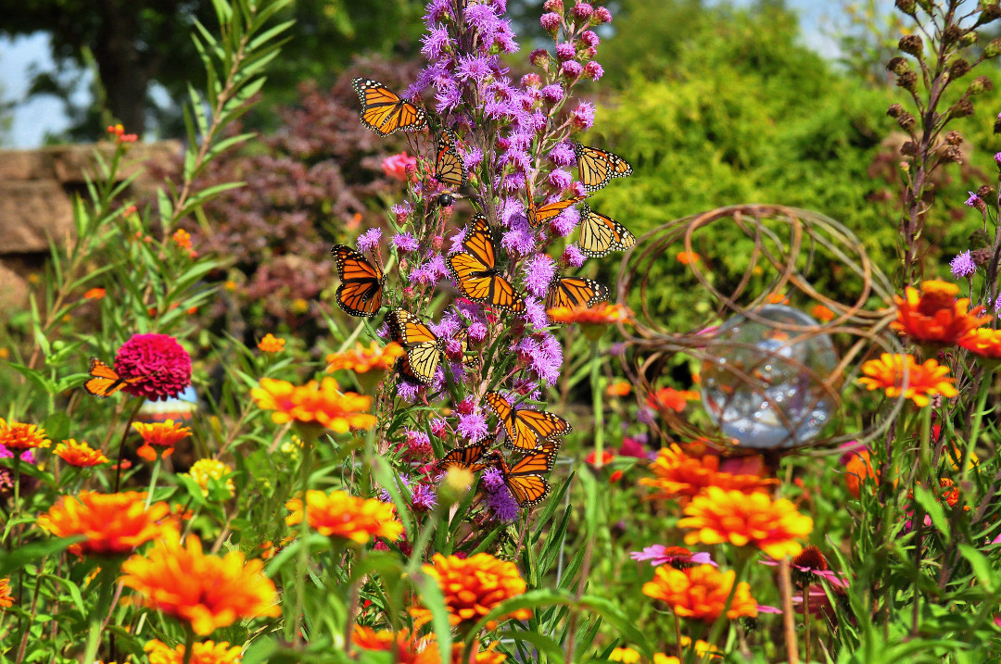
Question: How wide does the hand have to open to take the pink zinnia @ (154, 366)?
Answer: Around 65mm.

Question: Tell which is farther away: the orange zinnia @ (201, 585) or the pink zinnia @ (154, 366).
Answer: The pink zinnia.

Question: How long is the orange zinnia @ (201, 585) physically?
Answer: Around 82mm.

